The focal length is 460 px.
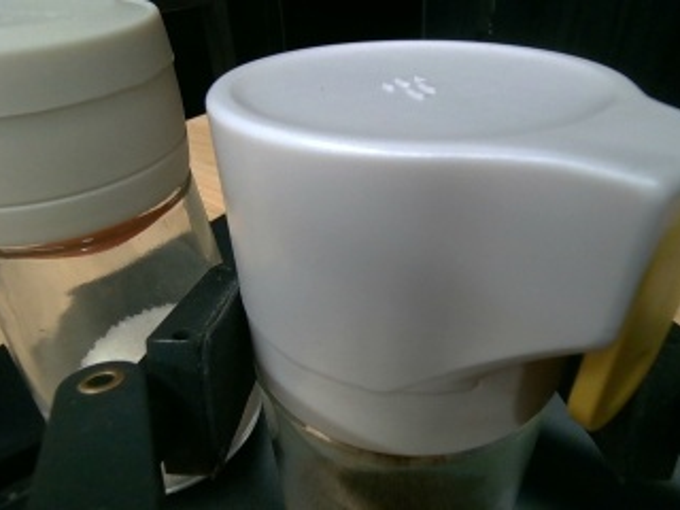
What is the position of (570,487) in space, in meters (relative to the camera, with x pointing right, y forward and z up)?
(0.075, 0.145, -0.075)

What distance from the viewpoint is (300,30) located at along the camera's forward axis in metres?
1.306

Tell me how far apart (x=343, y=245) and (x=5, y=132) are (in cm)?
6.8

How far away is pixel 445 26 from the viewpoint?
3.814 ft

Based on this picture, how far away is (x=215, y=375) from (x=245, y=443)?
104mm

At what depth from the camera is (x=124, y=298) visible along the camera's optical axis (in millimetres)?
110

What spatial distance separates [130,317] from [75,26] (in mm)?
63

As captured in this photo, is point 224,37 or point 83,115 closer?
point 83,115

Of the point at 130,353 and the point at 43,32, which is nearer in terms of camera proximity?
the point at 43,32

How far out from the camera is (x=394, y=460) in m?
0.062

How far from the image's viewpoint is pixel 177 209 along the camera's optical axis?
0.112 m

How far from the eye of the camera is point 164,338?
0.070m

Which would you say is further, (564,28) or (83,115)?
(564,28)

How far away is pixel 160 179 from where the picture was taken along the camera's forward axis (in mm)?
101

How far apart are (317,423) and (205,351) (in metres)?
0.021

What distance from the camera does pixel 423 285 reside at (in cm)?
4.4

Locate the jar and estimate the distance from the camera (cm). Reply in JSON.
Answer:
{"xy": [421, 213], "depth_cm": 4.0}

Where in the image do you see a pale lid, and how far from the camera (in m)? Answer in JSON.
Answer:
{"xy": [47, 128], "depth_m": 0.080}

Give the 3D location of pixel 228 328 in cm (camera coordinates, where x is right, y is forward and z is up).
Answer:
(-1.9, 7.8, -1.2)
